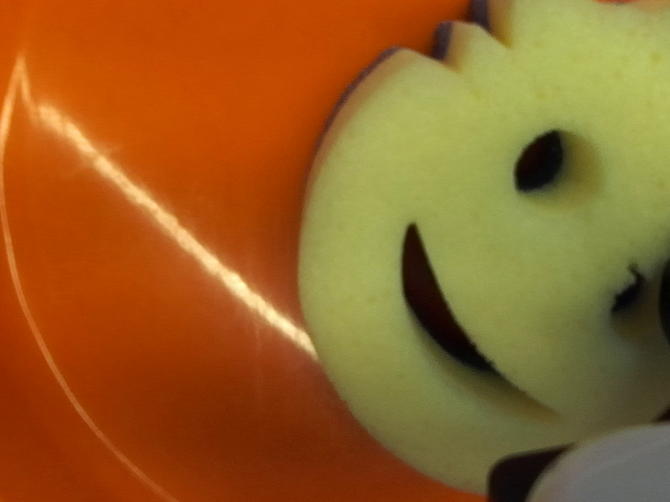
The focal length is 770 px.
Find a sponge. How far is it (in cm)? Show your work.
Position in the image: (531, 275)
Endpoints: (412, 465), (619, 2)
Apparent size = √((619 - 412)² + (465 - 2)²) = 507 px
Physical size ≈ 10.3 cm
Distance from the camera = focal length × physical size / apparent size = 770 × 10.3 / 507 = 15.6 cm
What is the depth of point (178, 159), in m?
0.17
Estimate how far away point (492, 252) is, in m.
0.16
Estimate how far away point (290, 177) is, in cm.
17.7
